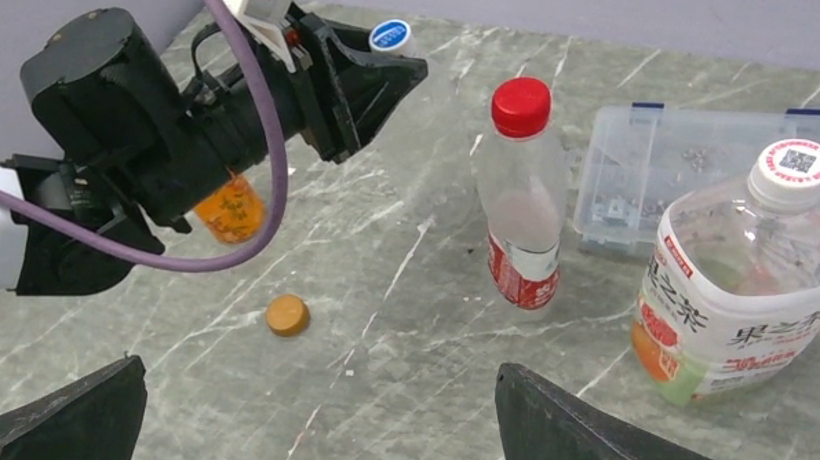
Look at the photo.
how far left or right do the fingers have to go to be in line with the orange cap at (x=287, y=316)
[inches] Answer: Left by 1.8 inches
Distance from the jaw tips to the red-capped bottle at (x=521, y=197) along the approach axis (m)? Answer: 0.208 metres
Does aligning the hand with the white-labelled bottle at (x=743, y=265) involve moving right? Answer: Yep
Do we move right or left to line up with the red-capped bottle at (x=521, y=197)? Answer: Right
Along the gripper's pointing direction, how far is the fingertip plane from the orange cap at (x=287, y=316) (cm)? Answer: 26.8 centimetres
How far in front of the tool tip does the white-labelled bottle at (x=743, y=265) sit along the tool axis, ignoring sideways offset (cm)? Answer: 12.3 centimetres
